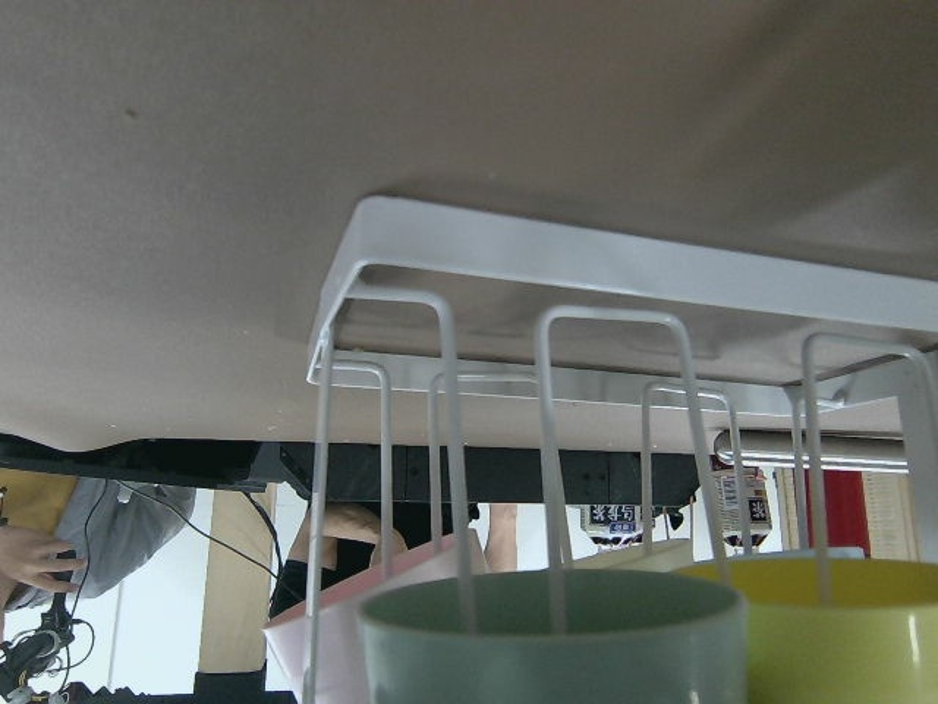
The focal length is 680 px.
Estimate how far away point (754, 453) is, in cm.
46.6
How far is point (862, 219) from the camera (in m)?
0.146
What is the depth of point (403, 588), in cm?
15.3
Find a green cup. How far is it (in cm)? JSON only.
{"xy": [551, 637], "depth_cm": 10.3}
